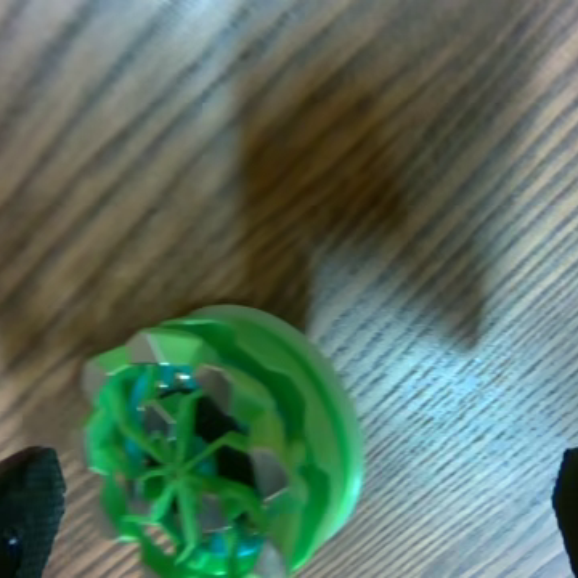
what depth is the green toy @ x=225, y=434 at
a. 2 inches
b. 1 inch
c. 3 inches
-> c
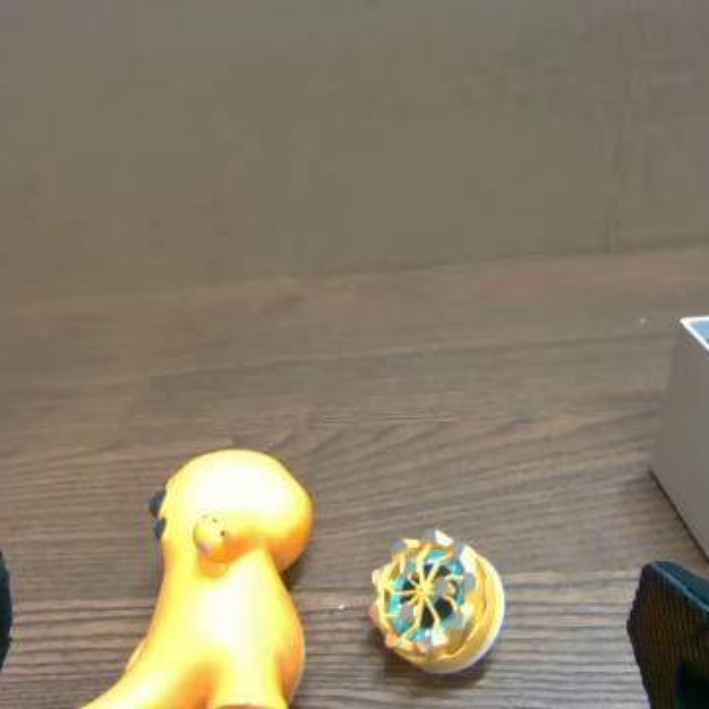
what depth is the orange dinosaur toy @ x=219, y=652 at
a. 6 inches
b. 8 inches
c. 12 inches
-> b
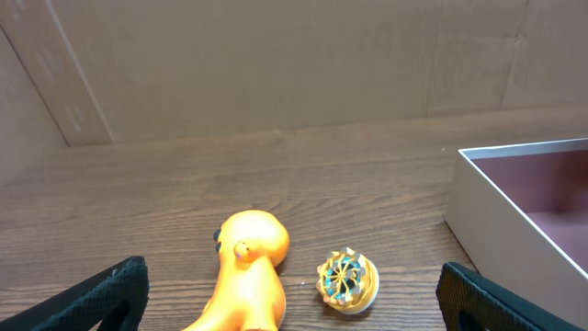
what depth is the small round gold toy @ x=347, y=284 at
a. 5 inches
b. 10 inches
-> b
